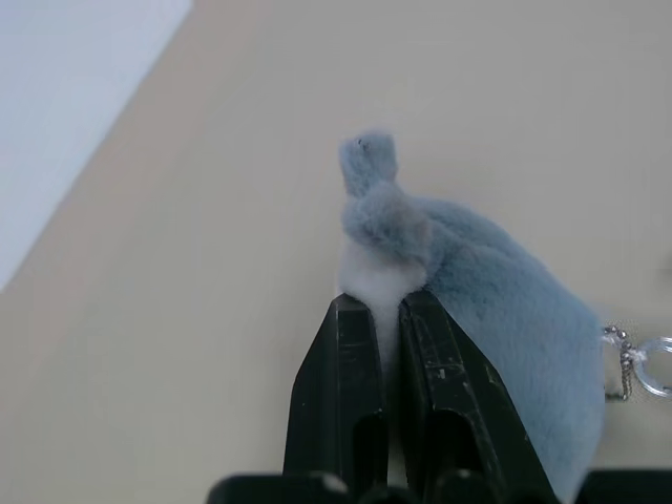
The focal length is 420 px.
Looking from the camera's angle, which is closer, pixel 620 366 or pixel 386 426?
pixel 386 426

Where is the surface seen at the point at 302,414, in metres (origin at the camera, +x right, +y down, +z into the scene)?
(-0.005, 0.024, 0.062)

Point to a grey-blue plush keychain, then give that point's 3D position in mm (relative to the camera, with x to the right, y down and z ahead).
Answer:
(494, 305), at (36, 12, 95)

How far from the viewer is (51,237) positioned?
394 millimetres

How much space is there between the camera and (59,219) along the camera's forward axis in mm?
401

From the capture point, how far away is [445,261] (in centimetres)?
9.5

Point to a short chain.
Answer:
[622, 361]

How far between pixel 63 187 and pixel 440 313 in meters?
0.471

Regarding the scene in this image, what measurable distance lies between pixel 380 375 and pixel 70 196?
1.454 feet

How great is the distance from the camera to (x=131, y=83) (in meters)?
0.435

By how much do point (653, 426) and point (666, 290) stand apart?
0.140 ft

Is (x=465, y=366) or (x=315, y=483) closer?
(x=315, y=483)

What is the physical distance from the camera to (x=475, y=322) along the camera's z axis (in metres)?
0.093

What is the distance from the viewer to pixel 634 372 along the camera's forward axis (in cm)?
12.4

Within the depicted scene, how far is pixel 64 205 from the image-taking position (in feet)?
1.340

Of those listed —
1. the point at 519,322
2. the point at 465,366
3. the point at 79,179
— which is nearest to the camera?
the point at 465,366

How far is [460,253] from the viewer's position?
9.6cm

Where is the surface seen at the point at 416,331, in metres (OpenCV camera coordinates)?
(0.014, 0.014, 0.075)
